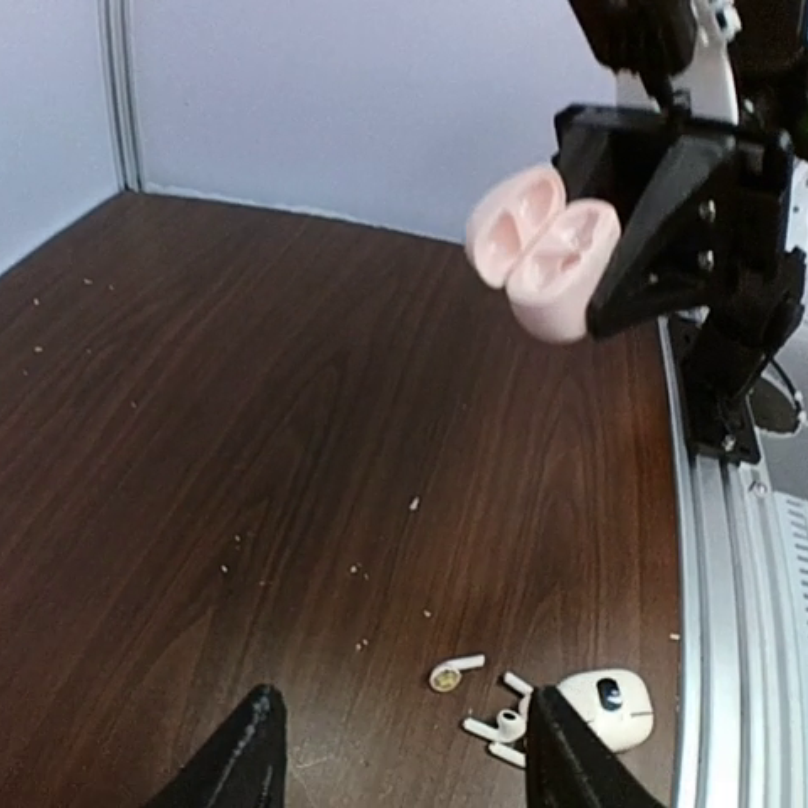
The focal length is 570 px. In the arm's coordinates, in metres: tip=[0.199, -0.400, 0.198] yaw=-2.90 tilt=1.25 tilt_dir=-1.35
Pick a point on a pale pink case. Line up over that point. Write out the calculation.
Pale pink case: pixel (544, 248)
Spot straight below the gripper: below the picture
Offset right in the picture: about 0.040 m
Offset up in the picture: about 0.125 m
Picture right, in the arm's axes = (cos(yaw), sin(yaw)) = (cos(-2.90), sin(-2.90)) = (-0.971, -0.239)
Picture up, in the arm's axes = (-sin(yaw), cos(yaw)) = (0.239, -0.971)
Move = offset right * picture right + offset up * picture up = 0.040 * (-0.971, -0.239) + 0.125 * (0.239, -0.971) = (-0.009, -0.131) m
Target = tip + move = (0.199, -0.400) + (-0.009, -0.131) = (0.190, -0.531) m
Distance to move = sqrt((-0.009)^2 + (-0.131)^2) = 0.131 m
Lined up to begin with (within 0.02 m)? 0.131 >= 0.02, so no
